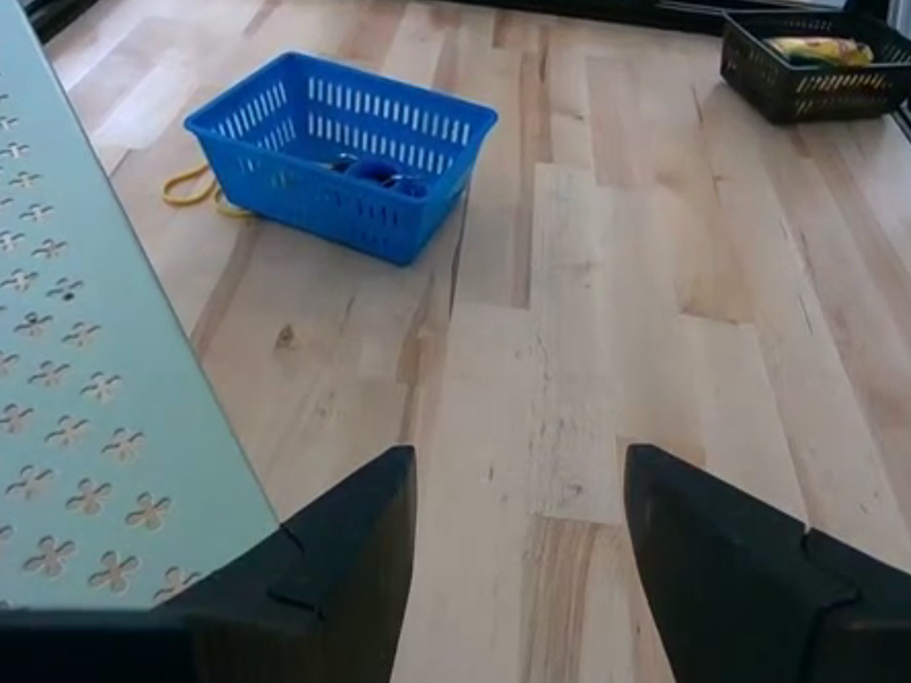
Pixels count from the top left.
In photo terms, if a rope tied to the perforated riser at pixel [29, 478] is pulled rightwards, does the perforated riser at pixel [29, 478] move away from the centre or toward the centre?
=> toward the centre
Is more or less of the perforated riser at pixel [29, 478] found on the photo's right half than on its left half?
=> less
